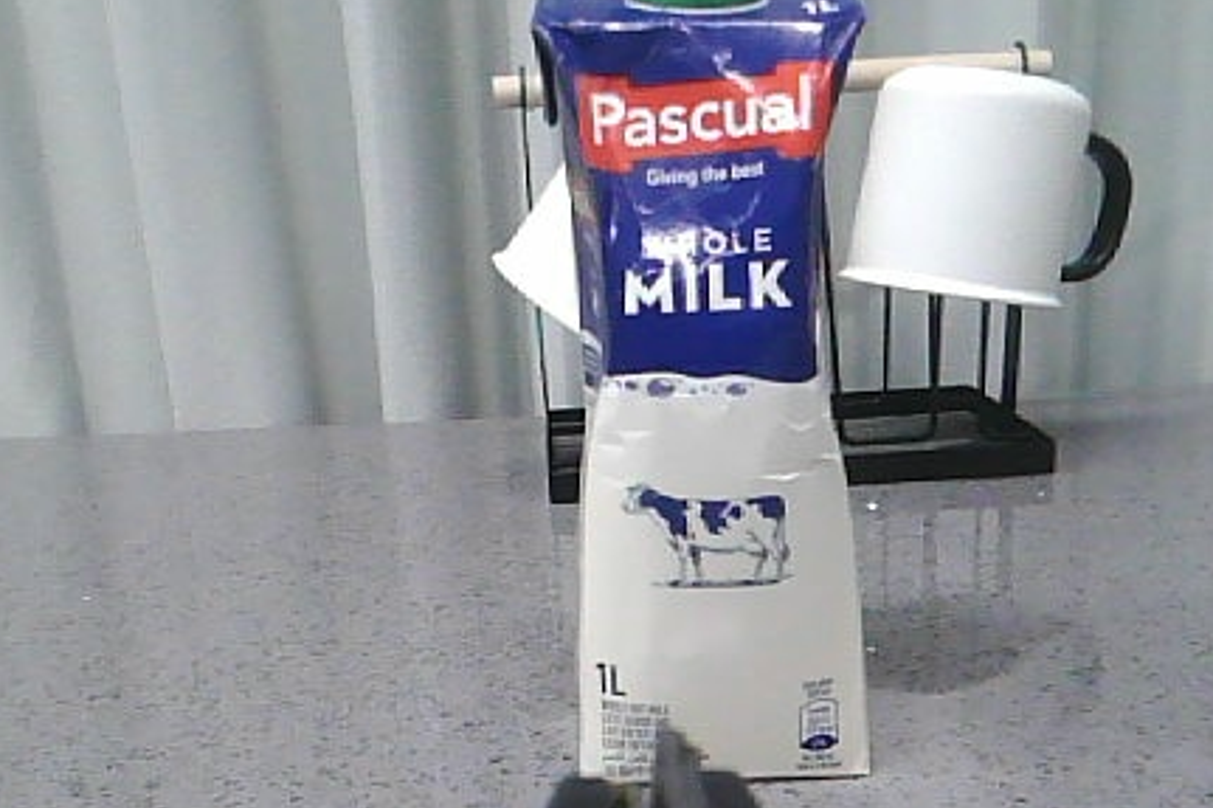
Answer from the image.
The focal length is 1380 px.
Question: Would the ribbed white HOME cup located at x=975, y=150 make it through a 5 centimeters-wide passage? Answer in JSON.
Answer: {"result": false}

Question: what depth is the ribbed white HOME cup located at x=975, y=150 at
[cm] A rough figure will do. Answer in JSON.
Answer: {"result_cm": 54}

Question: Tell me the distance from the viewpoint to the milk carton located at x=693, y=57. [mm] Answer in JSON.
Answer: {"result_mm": 297}

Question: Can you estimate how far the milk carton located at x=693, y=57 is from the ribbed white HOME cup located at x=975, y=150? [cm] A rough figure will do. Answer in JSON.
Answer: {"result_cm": 28}

